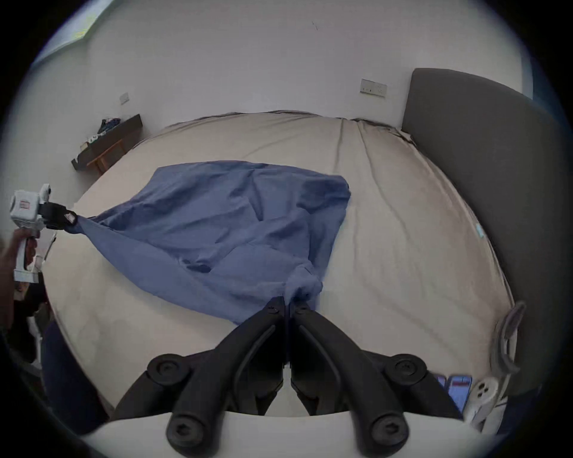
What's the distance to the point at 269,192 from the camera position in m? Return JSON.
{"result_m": 0.332}

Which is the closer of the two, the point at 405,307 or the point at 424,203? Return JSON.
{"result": "point at 405,307"}

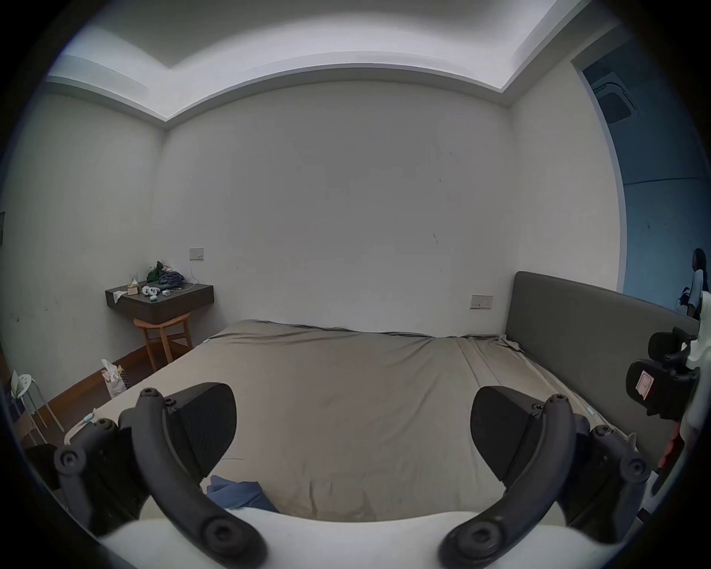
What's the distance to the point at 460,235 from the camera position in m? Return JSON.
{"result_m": 1.241}

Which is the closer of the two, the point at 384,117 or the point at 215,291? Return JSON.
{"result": "point at 384,117"}

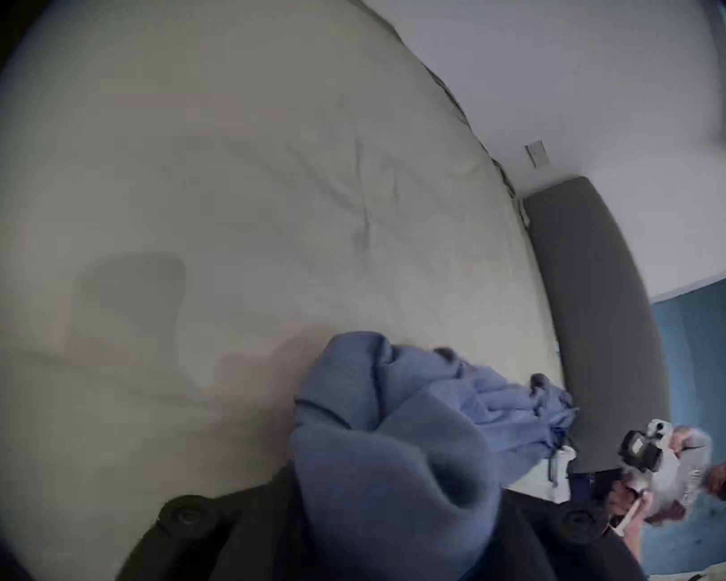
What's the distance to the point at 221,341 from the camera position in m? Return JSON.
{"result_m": 0.091}

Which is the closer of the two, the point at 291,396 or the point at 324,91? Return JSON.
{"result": "point at 291,396"}

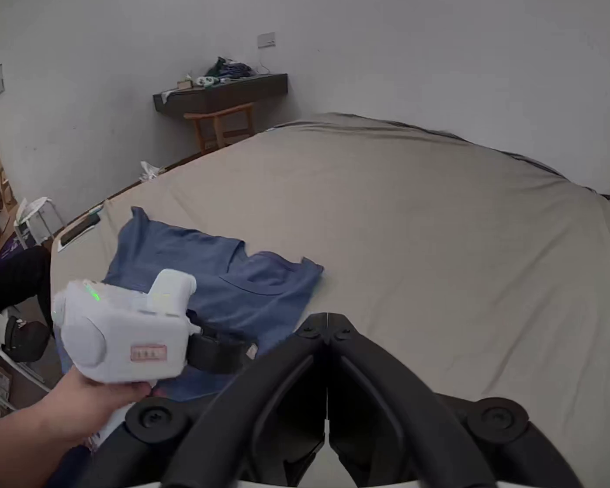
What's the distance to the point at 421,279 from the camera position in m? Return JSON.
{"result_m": 0.395}

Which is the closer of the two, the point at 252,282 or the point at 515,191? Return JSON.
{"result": "point at 252,282"}

